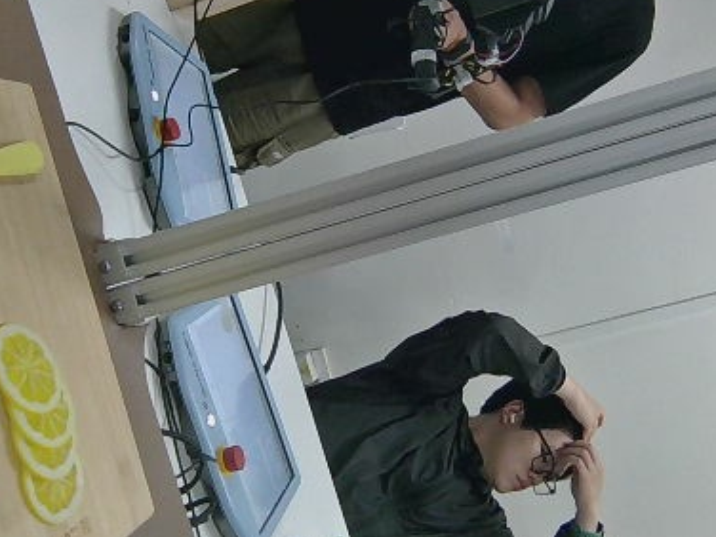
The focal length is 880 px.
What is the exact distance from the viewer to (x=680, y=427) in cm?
256.3

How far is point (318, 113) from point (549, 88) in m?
0.451

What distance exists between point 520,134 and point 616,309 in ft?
6.674

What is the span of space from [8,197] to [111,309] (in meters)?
0.140

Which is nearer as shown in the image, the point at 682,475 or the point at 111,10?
the point at 111,10

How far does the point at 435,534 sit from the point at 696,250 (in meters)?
1.247

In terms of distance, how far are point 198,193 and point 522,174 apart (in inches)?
24.28

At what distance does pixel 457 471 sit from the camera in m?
1.754

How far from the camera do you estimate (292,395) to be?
4.506 ft

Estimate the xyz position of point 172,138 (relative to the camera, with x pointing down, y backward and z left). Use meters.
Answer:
(-0.158, -1.064, 0.225)

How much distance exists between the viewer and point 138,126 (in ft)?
3.496

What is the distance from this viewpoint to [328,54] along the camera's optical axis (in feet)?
5.426

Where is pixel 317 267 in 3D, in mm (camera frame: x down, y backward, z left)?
(-1, -660, 31)

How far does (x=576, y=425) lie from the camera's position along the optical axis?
5.783ft

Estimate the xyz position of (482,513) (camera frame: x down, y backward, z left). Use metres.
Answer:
(0.488, -1.771, -0.249)

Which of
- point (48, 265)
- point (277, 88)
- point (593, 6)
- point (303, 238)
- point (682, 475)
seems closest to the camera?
point (48, 265)

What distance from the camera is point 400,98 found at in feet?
5.602

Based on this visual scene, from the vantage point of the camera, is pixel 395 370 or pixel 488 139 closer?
pixel 488 139

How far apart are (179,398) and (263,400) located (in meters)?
0.193

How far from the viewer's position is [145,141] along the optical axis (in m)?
1.052

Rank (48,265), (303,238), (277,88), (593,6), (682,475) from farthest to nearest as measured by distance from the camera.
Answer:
(682,475), (277,88), (593,6), (303,238), (48,265)

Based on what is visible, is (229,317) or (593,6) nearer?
(229,317)

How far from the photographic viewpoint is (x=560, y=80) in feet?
5.533
